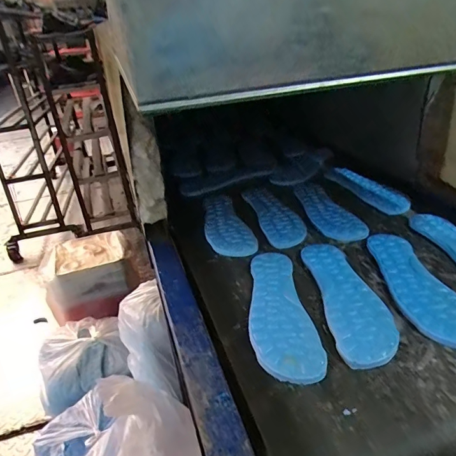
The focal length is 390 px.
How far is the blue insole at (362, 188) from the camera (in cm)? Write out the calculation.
Edges: (324, 172), (408, 211)
Real size ≈ 19.6 cm
Size in the image = sqrt((408 - 324)^2 + (211 - 172)^2) = 93 px
Depth = focal length * real size / size in the image = 390 * 19.6 / 93 = 82.2 cm
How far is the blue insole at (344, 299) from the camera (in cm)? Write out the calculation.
Edges: (326, 243), (374, 368)
Real size ≈ 18.3 cm
Size in the image = sqrt((374 - 326)^2 + (368 - 243)^2) = 134 px
Depth = focal length * real size / size in the image = 390 * 18.3 / 134 = 53.3 cm
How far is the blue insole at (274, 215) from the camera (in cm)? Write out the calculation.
Edges: (259, 188), (295, 246)
Real size ≈ 13.6 cm
Size in the image = sqrt((295 - 259)^2 + (246 - 188)^2) = 68 px
Depth = focal length * real size / size in the image = 390 * 13.6 / 68 = 78.0 cm
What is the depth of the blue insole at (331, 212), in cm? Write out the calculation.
Edges: (293, 186), (358, 241)
Real size ≈ 16.8 cm
Size in the image = sqrt((358 - 293)^2 + (241 - 186)^2) = 85 px
Depth = focal length * real size / size in the image = 390 * 16.8 / 85 = 77.1 cm
